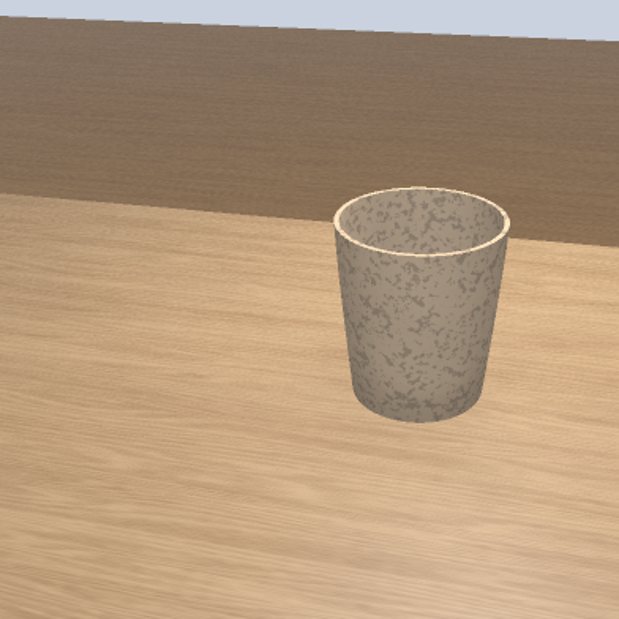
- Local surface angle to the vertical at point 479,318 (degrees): 5
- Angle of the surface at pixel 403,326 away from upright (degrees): 4
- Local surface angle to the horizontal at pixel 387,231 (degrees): 86
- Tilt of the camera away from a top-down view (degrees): 61
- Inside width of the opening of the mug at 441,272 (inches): 3.7
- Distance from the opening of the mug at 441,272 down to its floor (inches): 4.3
